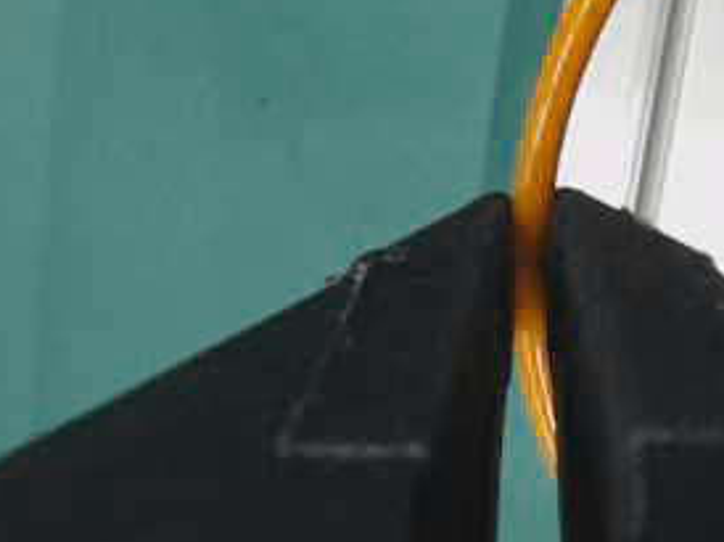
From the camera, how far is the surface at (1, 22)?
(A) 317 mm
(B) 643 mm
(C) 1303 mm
A
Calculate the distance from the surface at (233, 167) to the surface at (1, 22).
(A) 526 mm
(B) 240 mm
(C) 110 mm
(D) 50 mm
D
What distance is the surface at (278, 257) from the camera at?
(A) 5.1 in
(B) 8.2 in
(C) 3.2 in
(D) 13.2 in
D
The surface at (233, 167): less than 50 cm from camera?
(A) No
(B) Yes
B
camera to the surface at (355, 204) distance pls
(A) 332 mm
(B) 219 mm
A
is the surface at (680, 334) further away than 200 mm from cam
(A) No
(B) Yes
A
